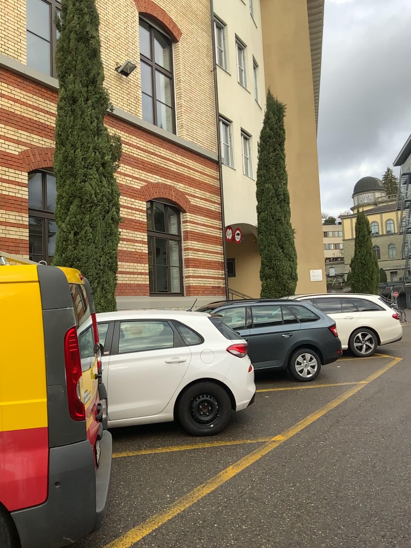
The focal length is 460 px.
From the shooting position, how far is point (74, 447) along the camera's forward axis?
260cm

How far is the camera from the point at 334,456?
14.2 feet

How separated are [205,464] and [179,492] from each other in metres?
0.67

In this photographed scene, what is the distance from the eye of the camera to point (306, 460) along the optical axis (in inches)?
168

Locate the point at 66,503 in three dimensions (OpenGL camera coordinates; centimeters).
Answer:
(-77, -132, -255)

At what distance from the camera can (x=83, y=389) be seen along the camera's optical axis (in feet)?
9.12

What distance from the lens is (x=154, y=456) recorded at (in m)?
4.64

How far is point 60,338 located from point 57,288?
285 mm

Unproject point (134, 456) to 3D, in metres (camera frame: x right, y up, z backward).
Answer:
(-0.72, -1.93, -4.68)

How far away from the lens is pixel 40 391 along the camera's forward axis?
2.56 m

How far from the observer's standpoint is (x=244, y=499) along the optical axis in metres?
3.56

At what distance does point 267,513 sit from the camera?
3.32 meters

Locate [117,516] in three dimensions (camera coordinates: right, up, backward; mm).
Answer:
(-630, -1797, -3303)

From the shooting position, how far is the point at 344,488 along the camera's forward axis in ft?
12.1
